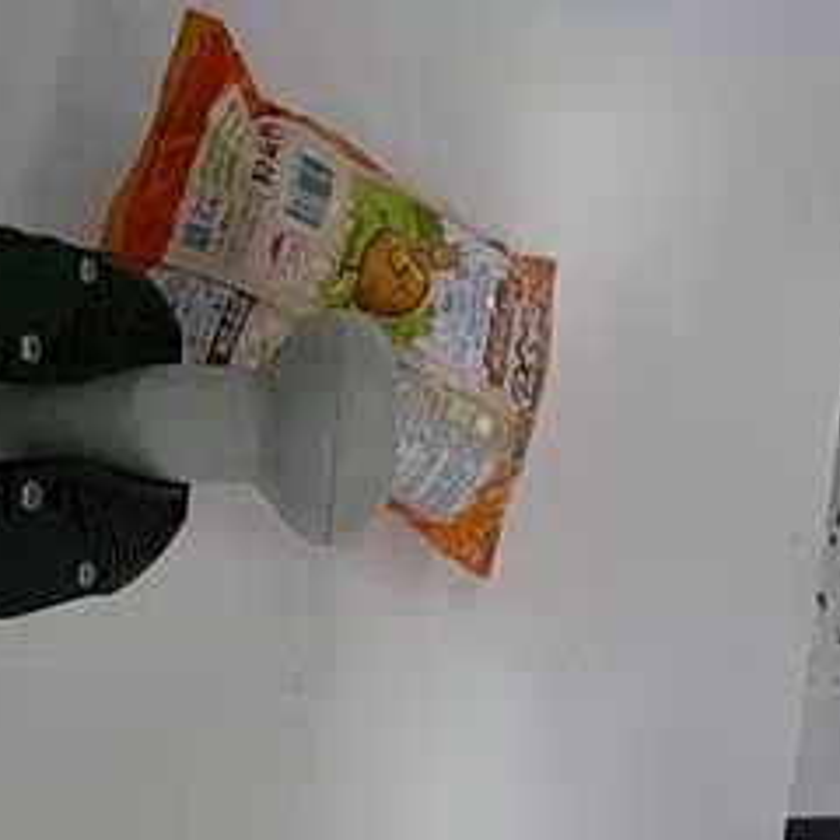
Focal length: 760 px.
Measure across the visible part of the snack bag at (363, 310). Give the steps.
Real size ≈ 20.9 cm
Edge pixels: (144, 151), (529, 431)
Size in the image = sqrt((529 - 144)^2 + (431 - 151)^2) = 476 px
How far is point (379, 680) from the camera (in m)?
0.38
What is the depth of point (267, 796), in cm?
35.2
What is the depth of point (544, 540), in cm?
43.3
